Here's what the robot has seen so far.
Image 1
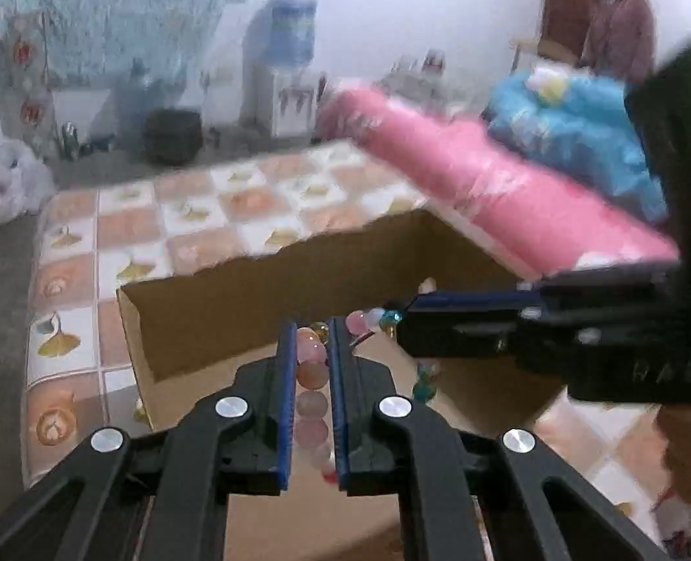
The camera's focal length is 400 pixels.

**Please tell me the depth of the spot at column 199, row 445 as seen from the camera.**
68 mm

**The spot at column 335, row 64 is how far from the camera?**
2009 mm

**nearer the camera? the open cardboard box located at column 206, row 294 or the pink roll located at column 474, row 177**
the open cardboard box

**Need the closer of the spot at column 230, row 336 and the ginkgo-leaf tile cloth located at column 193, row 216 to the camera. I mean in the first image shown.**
the spot at column 230, row 336

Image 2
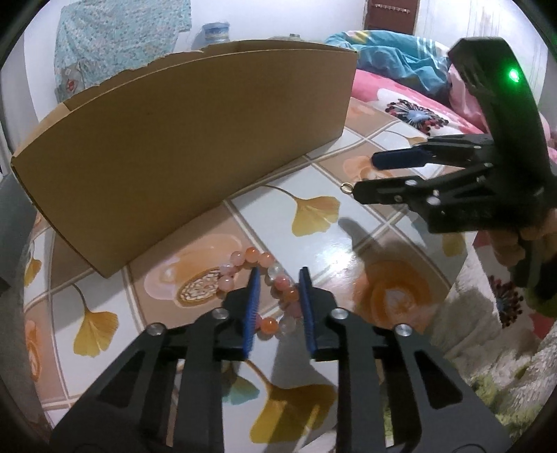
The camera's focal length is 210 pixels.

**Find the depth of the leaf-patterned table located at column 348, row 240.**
149 mm

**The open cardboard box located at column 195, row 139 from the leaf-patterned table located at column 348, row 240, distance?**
123 mm

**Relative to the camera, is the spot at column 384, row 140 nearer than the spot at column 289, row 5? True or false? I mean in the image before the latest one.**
true

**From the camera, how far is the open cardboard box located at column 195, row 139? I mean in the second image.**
114 mm

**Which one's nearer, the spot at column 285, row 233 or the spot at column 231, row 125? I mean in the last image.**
the spot at column 231, row 125

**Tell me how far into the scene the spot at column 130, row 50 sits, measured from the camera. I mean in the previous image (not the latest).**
1499 mm

